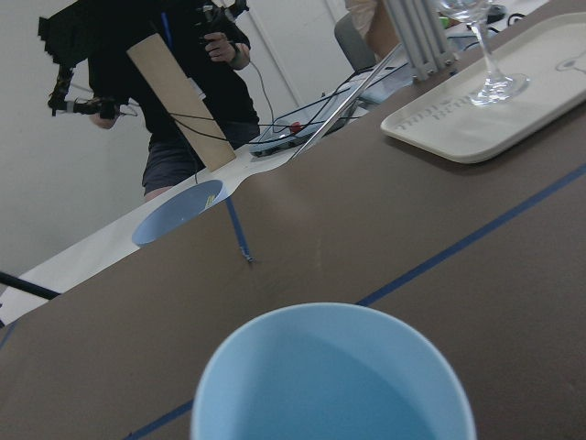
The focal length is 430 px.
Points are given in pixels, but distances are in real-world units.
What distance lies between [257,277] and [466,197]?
8.53 inches

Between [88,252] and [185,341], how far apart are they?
91.7cm

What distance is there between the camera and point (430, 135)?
1.682 ft

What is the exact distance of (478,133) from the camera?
1.513 feet

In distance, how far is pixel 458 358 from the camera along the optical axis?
256 millimetres

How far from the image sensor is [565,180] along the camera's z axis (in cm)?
33.9

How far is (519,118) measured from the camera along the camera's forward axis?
1.455 feet

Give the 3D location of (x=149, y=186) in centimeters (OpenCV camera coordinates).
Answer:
(-50.1, -12.5, 148.5)

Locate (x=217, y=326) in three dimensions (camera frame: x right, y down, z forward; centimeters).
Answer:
(-7.2, 9.9, 40.3)

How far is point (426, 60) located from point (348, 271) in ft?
1.456

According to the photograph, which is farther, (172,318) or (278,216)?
(278,216)

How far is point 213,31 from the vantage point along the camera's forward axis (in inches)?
50.95

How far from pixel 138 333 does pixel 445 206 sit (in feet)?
1.131

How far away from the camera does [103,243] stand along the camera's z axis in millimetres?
1203

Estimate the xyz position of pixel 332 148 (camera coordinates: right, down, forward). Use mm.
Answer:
(59, -110, 639)

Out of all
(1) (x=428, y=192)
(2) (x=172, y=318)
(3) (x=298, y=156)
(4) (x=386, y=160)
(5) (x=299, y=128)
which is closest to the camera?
(1) (x=428, y=192)

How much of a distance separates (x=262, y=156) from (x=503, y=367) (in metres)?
0.955

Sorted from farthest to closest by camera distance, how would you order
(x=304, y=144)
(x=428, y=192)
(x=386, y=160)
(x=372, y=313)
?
1. (x=304, y=144)
2. (x=386, y=160)
3. (x=428, y=192)
4. (x=372, y=313)

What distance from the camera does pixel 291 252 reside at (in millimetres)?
451

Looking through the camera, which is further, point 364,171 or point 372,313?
point 364,171

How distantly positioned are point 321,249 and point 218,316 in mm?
121

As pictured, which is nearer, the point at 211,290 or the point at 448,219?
the point at 448,219

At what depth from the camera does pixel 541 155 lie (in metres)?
0.379
